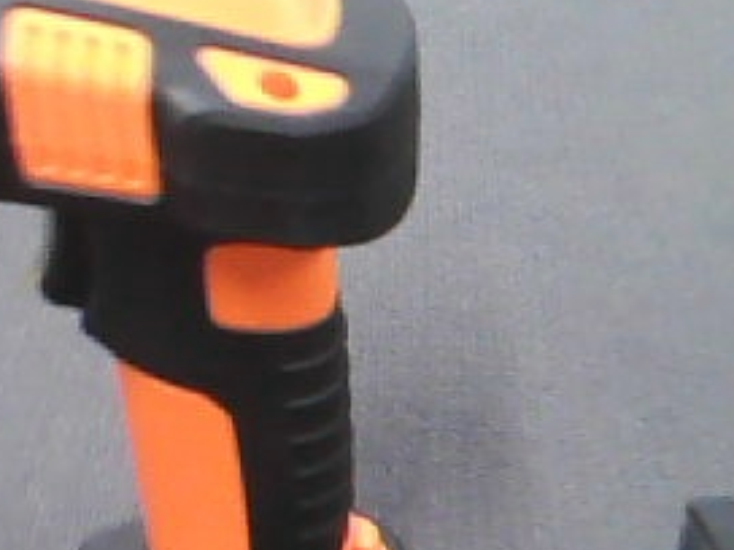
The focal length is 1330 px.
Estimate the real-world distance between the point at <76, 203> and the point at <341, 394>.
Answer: Approx. 0.077 meters.
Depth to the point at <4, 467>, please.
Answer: Approx. 0.367 meters.
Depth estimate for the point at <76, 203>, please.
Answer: Approx. 0.216 meters.
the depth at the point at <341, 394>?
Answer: Approx. 0.270 meters.
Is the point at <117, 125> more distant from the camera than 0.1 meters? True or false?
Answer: True.
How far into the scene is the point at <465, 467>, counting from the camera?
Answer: Approx. 0.365 meters.
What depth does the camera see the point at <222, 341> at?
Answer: Approx. 0.244 meters.
